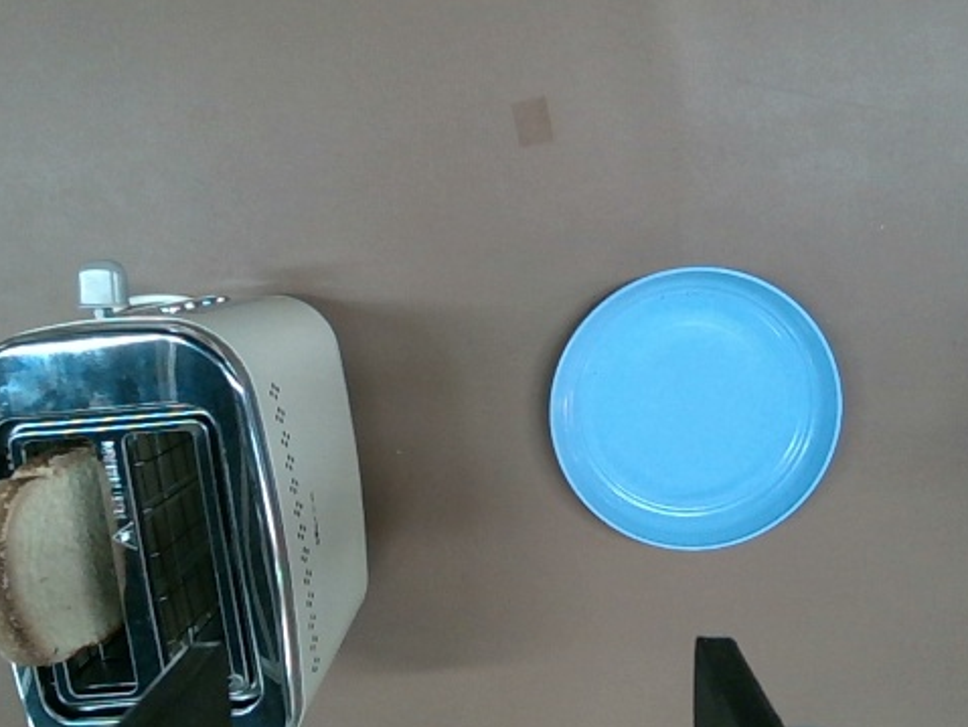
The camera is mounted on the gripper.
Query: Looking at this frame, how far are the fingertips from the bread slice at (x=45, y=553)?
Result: 30 centimeters
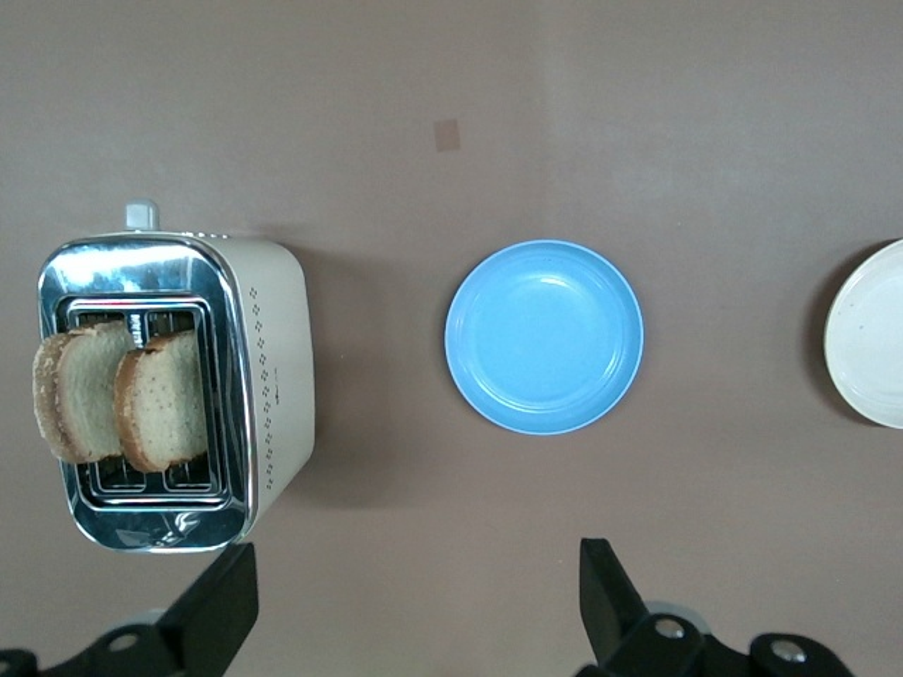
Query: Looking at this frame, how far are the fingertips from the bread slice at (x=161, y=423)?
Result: 31 centimeters
